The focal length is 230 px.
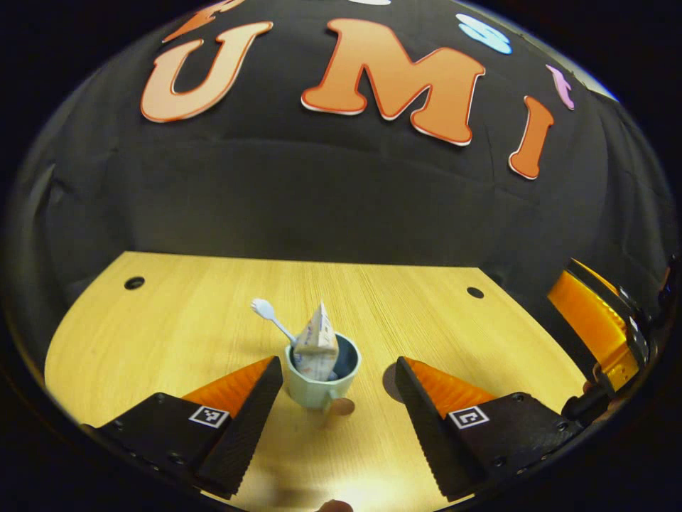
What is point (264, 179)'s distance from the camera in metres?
0.42

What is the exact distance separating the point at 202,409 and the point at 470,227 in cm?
66.0

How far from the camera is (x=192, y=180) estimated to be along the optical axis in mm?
395

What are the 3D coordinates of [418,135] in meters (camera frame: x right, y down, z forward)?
(0.165, -0.289, 0.398)

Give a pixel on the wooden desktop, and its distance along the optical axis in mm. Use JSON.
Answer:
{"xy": [179, 334], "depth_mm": 296}

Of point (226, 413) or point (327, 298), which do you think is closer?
point (226, 413)

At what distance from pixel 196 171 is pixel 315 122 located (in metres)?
0.27

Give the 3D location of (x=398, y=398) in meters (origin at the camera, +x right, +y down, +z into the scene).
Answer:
(0.085, 0.234, 0.262)

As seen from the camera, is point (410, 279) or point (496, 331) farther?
point (410, 279)

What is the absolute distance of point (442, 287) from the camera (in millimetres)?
552

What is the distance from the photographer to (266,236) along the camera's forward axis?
502 mm

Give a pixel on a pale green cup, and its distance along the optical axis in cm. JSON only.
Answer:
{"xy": [315, 387], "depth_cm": 19.3}

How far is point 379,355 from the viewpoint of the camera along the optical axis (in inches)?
13.32

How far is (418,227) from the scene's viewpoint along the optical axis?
0.54m

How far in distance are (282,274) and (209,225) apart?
0.22 m

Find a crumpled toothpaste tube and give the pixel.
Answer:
(316, 340)

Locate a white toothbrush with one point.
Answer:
[270,314]

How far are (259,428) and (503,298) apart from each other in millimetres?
698

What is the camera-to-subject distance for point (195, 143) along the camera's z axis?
34.7 cm

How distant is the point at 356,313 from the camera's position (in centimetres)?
43.0

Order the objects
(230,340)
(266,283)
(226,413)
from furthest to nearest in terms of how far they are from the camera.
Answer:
(266,283), (230,340), (226,413)
